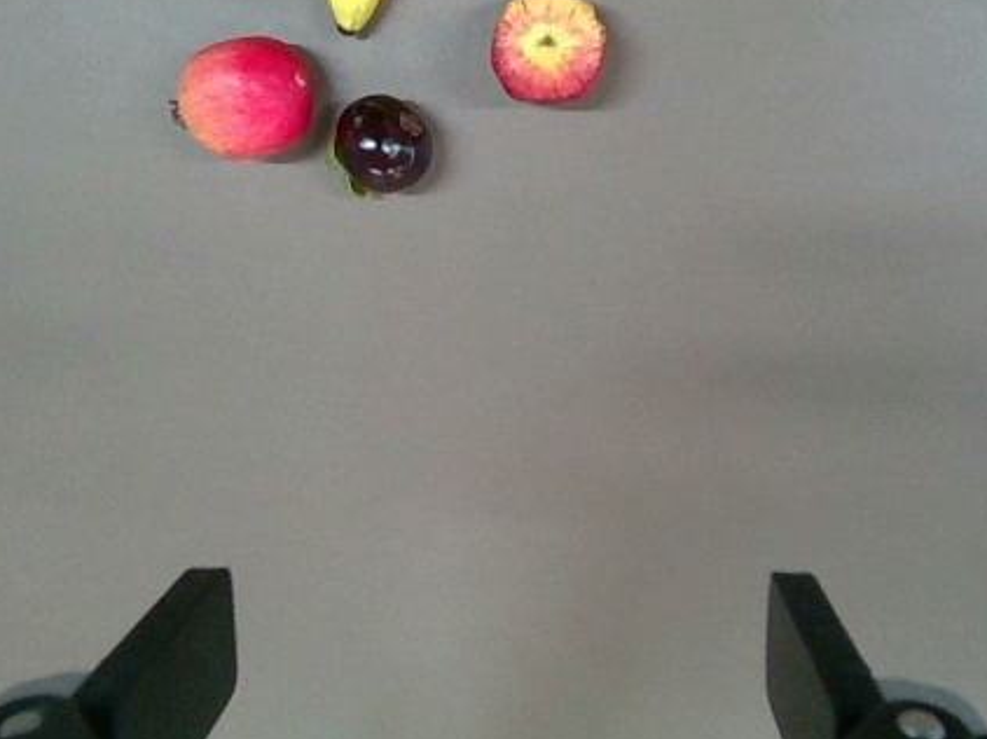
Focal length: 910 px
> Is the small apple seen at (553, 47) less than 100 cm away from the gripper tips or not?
Yes.
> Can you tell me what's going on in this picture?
A few colourful fruits, or fruit-like items, lie near the top of a plain grey surface, with two dark gripper fingers reaching in from the bottom corners.
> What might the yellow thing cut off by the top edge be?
Probably the tip of a banana
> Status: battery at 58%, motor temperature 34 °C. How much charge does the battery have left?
58%
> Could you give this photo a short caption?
Gripper facing scattered fruit on grey
